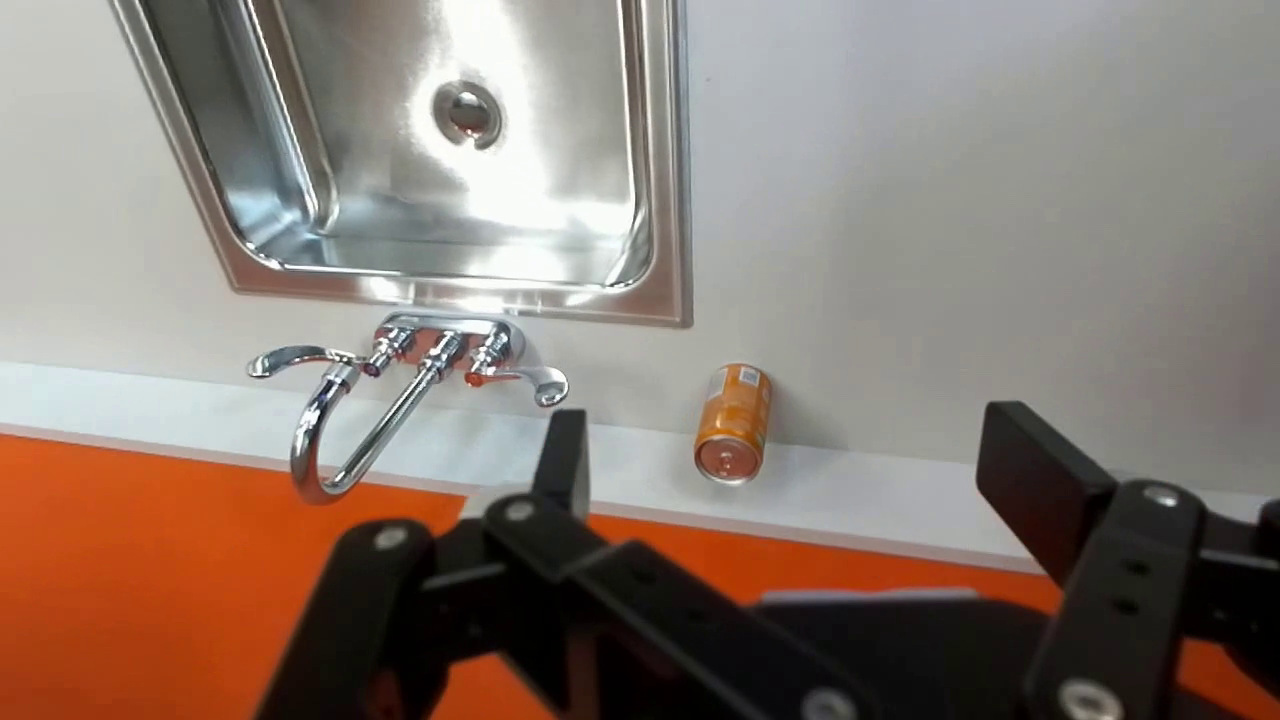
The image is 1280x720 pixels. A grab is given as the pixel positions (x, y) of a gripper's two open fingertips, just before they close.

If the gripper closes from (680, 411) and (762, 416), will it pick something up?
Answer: No

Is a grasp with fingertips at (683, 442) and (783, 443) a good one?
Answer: Yes

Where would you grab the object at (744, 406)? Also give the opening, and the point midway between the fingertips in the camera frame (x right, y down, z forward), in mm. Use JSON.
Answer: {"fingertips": [[686, 427], [775, 447]], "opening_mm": 78, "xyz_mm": [74, 65, 632]}

